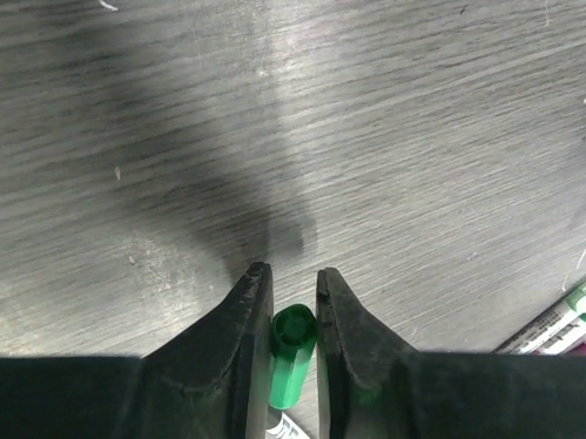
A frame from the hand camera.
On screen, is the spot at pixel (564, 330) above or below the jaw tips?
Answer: The spot at pixel (564, 330) appears below the jaw tips in the photo.
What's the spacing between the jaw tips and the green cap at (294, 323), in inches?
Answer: The green cap at (294, 323) sits 0.8 in from the gripper's fingertips.
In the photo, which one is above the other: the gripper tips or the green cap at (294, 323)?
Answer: In the photo, the gripper tips are above the green cap at (294, 323).
